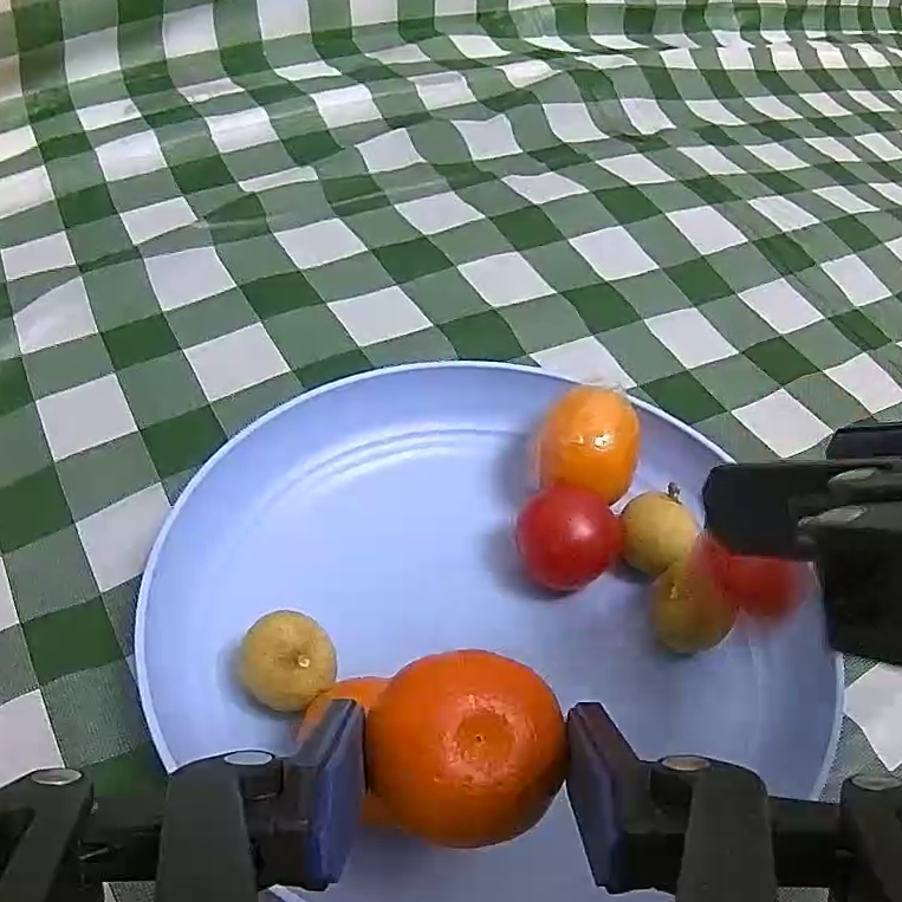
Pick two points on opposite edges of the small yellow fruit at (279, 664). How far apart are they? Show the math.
Real size ≈ 2.6 cm
Edge pixels: (248, 692), (321, 629)
Size in the image = √((321 - 248)² + (692 - 629)²) = 96 px
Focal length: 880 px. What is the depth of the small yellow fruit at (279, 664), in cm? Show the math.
Depth = focal length × real size / size in the image = 880 × 2.6 / 96 = 23.8 cm
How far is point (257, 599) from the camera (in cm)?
25.4
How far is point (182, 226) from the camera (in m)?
0.377
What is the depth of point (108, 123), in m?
0.426
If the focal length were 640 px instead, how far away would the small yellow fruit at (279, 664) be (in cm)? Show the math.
Depth = focal length × real size / size in the image = 640 × 2.6 / 96 = 17.3 cm
